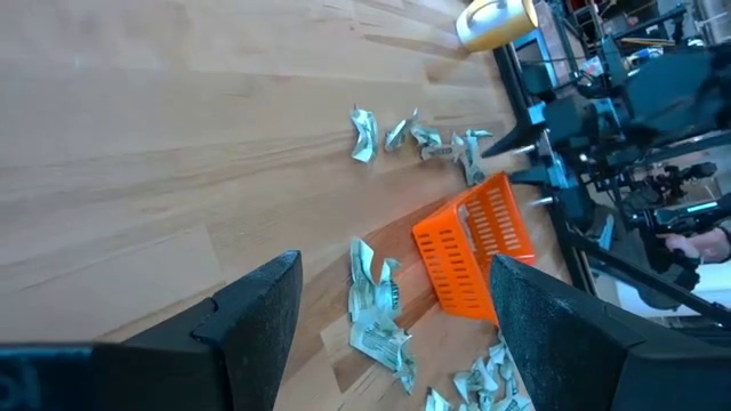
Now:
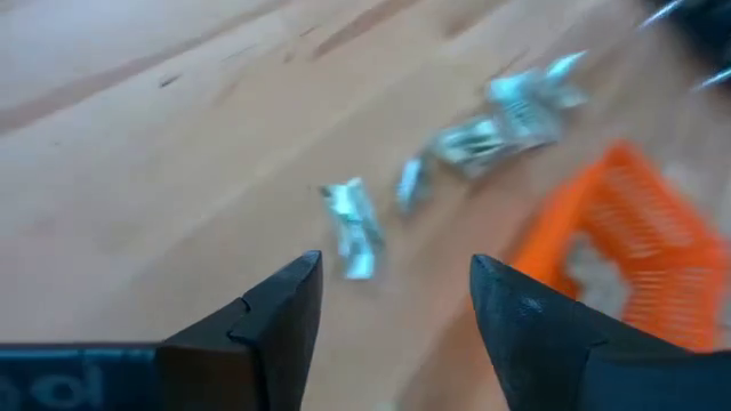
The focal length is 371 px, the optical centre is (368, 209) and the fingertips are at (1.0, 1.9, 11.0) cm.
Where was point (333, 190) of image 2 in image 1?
[358, 109]
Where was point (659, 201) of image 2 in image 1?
[509, 215]
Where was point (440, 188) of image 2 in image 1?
[406, 150]
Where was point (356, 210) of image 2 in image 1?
[370, 124]
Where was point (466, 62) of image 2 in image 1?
[433, 99]
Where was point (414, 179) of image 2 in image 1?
[397, 133]
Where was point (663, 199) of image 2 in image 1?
[511, 215]
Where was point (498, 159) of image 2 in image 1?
[437, 155]
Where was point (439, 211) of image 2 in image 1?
[402, 162]
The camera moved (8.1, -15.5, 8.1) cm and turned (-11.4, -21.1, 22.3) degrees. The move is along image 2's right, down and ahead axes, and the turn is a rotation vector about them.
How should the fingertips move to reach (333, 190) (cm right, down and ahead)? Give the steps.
Match in image 1: (358, 109)
Lens distortion: small
With the camera's turn undone = (358, 109) rotated by (11.4, 21.1, -22.3) degrees = (442, 4)
Parallax in y = 4 - 190 = -186 px
Pixels from centre = 4 - 209 = -205 px
Depth = (focal length * move down - pixels from centre * move ahead) / parallax = (371 * (-15.5) - (-205) * 8.1) / (-186) = (-5750.5 - (-1660.5)) / (-186) = -4090 / (-186) = 22.0 cm
Right of the camera = (x - centre x) * depth / focal length = (333 - 368) * 22.0 / 371 = -2.1 cm
Down from the camera = (y - centre y) * depth / focal length = (190 - 209) * 22.0 / 371 = -1.1 cm
From the fingertips = (right, down, depth) - fingertips = (-2.1, -1.1, 22.0) - (1.0, 1.9, 11.0) = (-3.1, -3.0, 11.0) cm
Would the fingertips close on that exact spot? no
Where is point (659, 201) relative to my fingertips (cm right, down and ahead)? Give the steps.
Match in image 1: (509, 215)
Lens distortion: small
With the camera's turn undone = (509, 215) rotated by (11.4, 21.1, -22.3) degrees = (679, 31)
Parallax in y = 31 - 201 = -170 px
Pixels from centre = 31 - 209 = -178 px
Depth = (focal length * move down - pixels from centre * move ahead) / parallax = (371 * (-15.5) - (-178) * 8.1) / (-170) = (-5750.5 - (-1441.8)) / (-170) = -4308.7 / (-170) = 25.3 cm
Right of the camera ≈ 20.1 cm
Down from the camera ≈ -0.5 cm
From the fingertips = (right, down, depth) - fingertips = (20.1, -0.5, 25.3) - (1.0, 1.9, 11.0) = (19.1, -2.4, 14.3) cm
Would the fingertips close on that exact spot? no
